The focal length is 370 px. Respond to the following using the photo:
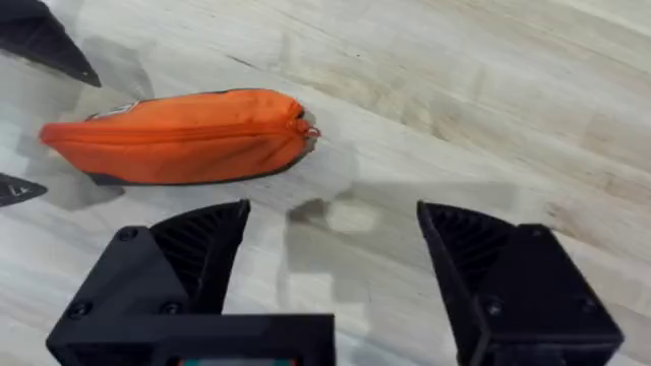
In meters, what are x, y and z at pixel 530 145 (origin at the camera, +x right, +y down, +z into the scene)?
(0.210, -0.033, 0.389)

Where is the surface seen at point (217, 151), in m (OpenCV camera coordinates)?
(-0.099, -0.022, 0.327)

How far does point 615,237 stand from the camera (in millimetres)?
383

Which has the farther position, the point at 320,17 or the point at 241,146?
the point at 320,17

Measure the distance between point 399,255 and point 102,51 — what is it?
0.389 meters

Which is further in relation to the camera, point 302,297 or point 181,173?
point 302,297

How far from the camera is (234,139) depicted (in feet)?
1.057

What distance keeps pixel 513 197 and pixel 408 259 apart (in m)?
0.127

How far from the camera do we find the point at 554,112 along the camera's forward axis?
0.390 meters

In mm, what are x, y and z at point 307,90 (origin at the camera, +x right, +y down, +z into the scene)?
(-24, -92, 398)

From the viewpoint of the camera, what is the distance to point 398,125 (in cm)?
39.4

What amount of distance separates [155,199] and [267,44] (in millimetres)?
206

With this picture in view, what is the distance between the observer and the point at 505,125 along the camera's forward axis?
39.1cm

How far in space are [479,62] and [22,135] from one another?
49.9 cm

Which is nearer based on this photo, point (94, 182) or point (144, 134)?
point (144, 134)

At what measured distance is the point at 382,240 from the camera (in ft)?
1.275

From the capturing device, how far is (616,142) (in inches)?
15.24

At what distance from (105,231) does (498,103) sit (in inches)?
17.31

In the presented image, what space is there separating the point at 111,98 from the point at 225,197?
16.6 cm

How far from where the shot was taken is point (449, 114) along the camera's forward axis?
39.3 centimetres

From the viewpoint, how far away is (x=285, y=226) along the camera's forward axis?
0.392 metres
